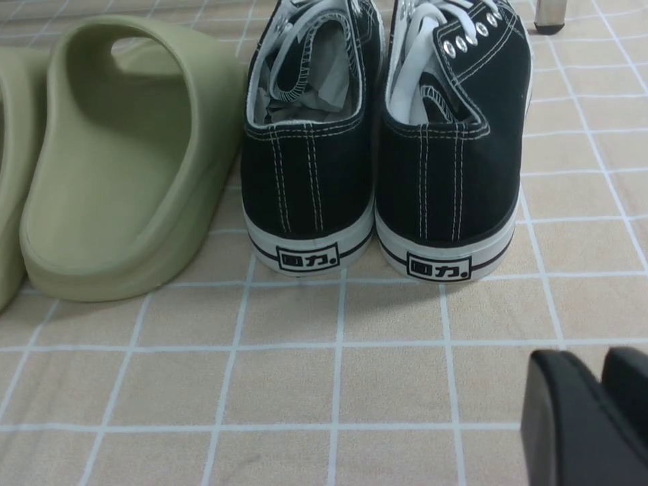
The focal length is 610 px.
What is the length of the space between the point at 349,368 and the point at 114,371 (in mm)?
107

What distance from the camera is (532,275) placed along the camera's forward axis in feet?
0.968

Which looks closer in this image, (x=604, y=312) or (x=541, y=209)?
(x=604, y=312)

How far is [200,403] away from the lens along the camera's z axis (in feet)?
0.861

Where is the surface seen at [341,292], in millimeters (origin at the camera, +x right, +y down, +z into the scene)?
(8, 24, 300)

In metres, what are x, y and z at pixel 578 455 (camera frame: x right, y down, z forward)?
(0.034, 0.028, 0.080)

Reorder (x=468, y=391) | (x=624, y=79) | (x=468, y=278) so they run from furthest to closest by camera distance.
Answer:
(x=624, y=79) > (x=468, y=278) > (x=468, y=391)

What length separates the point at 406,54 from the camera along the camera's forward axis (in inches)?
10.10

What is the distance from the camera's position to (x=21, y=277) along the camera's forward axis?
0.323 m

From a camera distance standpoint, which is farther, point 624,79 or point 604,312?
point 624,79

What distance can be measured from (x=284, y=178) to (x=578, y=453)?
8.08 inches

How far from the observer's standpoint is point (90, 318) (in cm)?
30.5

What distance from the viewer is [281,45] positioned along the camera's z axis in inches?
11.45

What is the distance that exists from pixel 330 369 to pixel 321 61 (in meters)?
0.143

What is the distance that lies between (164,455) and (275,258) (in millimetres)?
103

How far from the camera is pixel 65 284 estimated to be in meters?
0.299

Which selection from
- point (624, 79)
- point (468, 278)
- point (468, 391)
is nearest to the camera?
point (468, 391)

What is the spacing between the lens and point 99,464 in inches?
9.75

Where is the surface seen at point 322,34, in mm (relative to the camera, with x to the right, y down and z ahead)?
(-1, -97, 288)

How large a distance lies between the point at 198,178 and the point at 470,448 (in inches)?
7.59

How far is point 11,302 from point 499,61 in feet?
0.863

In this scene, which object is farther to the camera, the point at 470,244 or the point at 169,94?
the point at 169,94

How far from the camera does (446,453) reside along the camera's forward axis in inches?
9.20
